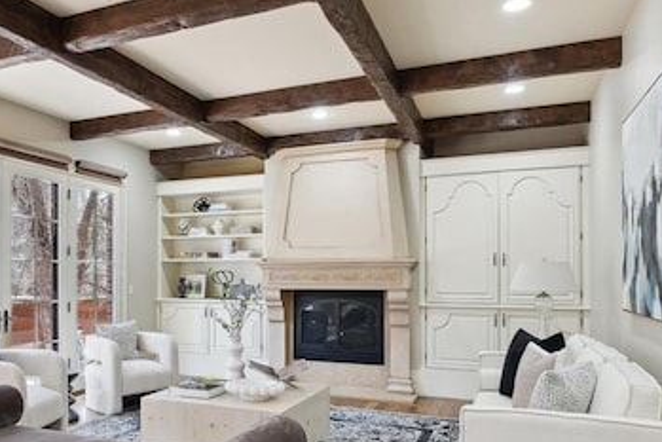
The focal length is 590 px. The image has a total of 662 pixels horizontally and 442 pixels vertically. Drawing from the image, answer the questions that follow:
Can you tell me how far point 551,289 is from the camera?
4.17 meters

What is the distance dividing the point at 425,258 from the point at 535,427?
3707 millimetres

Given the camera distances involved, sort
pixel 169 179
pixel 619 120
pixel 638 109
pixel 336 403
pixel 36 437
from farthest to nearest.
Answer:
pixel 169 179 → pixel 336 403 → pixel 619 120 → pixel 638 109 → pixel 36 437

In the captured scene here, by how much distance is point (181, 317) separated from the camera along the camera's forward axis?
21.6 feet

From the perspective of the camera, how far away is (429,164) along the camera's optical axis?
6025mm

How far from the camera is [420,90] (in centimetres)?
453

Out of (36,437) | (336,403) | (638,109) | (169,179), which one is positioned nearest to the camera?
(36,437)

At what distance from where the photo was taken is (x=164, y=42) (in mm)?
3728

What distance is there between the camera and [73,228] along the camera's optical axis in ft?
17.4

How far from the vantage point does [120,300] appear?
5.96m

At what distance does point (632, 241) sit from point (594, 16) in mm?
1336

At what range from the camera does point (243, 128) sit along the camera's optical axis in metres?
5.77

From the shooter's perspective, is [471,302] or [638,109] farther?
[471,302]

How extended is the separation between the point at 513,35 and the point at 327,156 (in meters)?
2.45

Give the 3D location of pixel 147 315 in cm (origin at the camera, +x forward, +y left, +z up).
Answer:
(646, 212, -109)

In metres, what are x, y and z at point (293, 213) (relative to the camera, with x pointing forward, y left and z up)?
(6.17, 0.42, 0.07)

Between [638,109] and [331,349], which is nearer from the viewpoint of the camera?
[638,109]

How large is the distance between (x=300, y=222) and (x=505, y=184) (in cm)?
193

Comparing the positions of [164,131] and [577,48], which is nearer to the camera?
[577,48]

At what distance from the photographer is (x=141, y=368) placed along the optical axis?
4619 millimetres

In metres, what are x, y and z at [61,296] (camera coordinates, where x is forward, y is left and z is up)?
(5.10, 2.50, -0.70)

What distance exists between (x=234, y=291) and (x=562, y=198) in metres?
3.37

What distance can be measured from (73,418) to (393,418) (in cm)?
253
